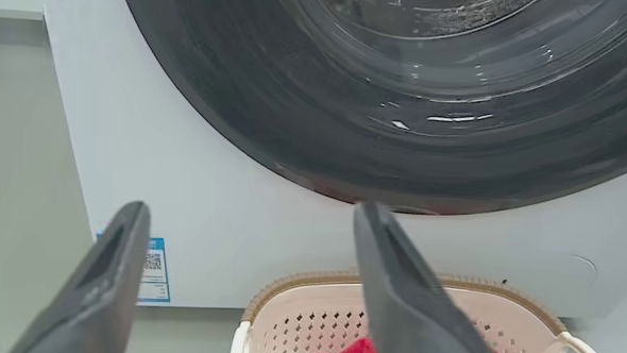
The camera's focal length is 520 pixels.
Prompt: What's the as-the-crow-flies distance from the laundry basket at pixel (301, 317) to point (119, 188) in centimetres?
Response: Roughly 21 cm.

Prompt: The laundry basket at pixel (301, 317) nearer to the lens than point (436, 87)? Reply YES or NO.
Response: NO.

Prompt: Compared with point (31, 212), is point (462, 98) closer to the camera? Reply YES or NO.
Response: YES.

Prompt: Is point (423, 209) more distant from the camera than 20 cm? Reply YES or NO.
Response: YES.

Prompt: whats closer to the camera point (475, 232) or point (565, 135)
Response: Point (565, 135).

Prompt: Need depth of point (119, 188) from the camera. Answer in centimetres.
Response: Roughly 47 cm.

